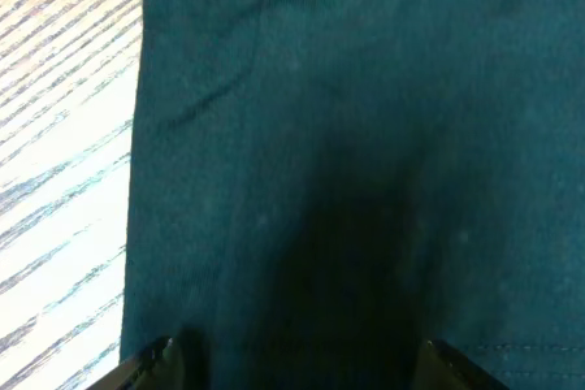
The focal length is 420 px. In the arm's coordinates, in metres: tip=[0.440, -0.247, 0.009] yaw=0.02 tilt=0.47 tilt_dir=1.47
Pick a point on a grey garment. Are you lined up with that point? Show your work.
Grey garment: pixel (424, 156)
Going straight down, the gripper lands at: (295, 351)
Gap right in the image: about 0.032 m
Gap up in the image: about 0.048 m
Image right, in the arm's axes = (cos(yaw), sin(yaw)) = (cos(0.02), sin(0.02)) = (1.000, 0.020)
Image up, in the arm's axes = (-sin(yaw), cos(yaw)) = (-0.020, 1.000)
Move = gap right * image right + gap up * image up = 0.032 * (1.000, 0.020) + 0.048 * (-0.020, 1.000) = (0.031, 0.049) m
Goal = tip + move = (0.440, -0.247) + (0.031, 0.049) = (0.471, -0.198) m
Length of the move = sqrt(0.031^2 + 0.049^2) = 0.058 m
Lined up (within 0.02 m)? 0.058 >= 0.02, so no
